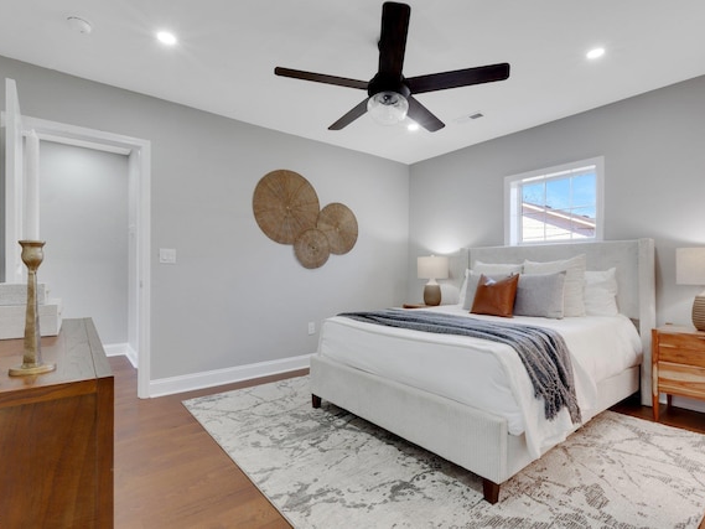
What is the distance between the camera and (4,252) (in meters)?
2.32

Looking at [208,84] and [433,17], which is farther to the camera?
[208,84]

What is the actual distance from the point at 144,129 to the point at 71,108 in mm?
495

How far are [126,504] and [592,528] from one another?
6.87 ft

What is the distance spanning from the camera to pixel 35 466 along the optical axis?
0.68 meters

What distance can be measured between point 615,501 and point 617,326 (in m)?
1.43

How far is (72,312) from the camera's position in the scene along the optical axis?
4.45 meters

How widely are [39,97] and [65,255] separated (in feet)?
7.36

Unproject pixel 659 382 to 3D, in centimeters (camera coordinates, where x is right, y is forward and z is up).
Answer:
(222, 270, -85)

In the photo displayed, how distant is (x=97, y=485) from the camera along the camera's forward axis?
73cm

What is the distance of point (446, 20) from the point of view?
219cm

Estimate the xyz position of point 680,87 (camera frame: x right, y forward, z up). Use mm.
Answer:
(2590, 2945, 1397)

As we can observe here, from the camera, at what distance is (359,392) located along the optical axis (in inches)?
97.0

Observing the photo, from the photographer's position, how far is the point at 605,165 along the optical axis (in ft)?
11.1

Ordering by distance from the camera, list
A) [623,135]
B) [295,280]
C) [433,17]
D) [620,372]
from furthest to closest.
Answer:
[295,280], [623,135], [620,372], [433,17]

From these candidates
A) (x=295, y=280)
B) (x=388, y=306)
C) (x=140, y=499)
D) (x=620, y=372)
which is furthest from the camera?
(x=388, y=306)

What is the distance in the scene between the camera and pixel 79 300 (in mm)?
4491

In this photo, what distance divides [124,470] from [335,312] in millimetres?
2673

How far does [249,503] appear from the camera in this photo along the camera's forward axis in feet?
5.95

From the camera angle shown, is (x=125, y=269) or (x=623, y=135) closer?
(x=623, y=135)

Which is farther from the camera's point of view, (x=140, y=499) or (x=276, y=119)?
(x=276, y=119)

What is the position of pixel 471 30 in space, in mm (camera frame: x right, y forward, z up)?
(725, 2292, 1425)

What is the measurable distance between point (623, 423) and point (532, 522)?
153 centimetres
